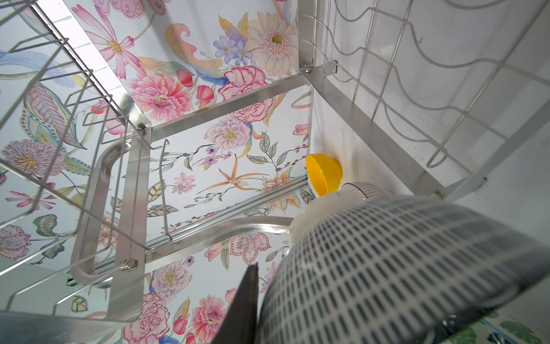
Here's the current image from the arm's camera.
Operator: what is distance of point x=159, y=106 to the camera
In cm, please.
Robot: about 43.4cm
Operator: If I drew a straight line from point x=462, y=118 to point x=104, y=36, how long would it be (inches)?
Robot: about 19.6in
